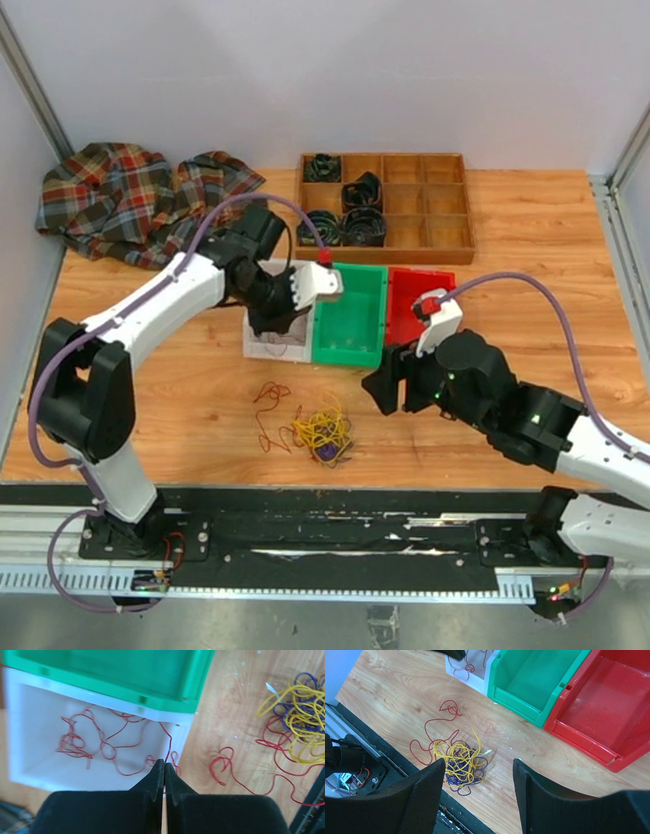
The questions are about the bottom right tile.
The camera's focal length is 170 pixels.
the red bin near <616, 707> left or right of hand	right
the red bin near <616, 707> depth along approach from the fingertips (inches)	5.3
